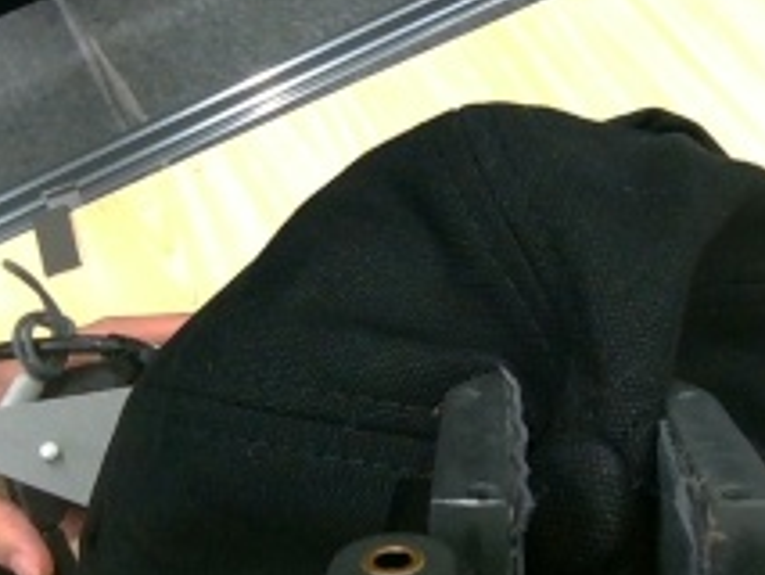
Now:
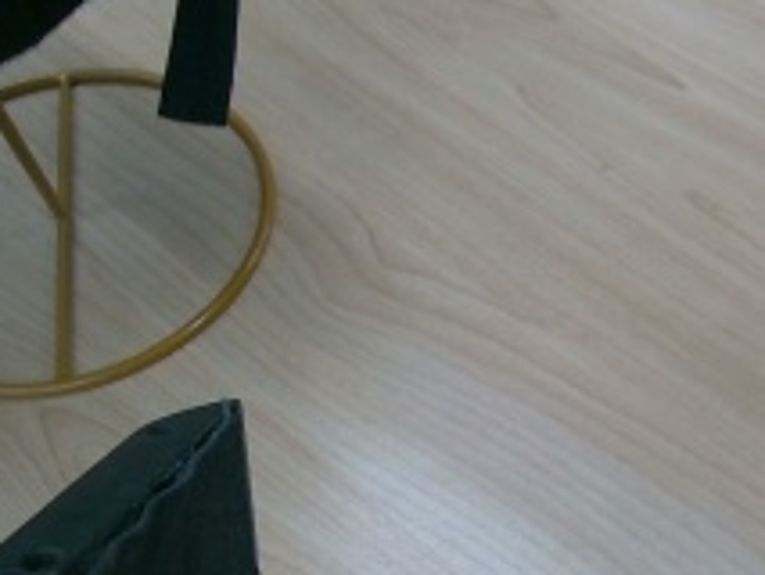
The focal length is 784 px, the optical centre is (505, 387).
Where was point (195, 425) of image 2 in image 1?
on the gripper
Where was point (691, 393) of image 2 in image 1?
out of view
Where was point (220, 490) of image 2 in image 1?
on the gripper
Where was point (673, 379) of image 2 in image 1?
out of view
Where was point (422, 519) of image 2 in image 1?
out of view
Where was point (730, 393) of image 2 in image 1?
out of view
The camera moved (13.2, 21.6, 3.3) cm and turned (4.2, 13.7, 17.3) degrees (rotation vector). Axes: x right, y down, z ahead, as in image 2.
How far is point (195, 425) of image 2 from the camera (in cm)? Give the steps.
Match in image 1: it moves with the camera, so can't triangulate
Depth by eye ≈ 8.5 cm
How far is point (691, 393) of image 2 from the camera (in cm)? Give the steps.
Match in image 1: out of view, so can't triangulate
Depth by eye ≈ 27.6 cm
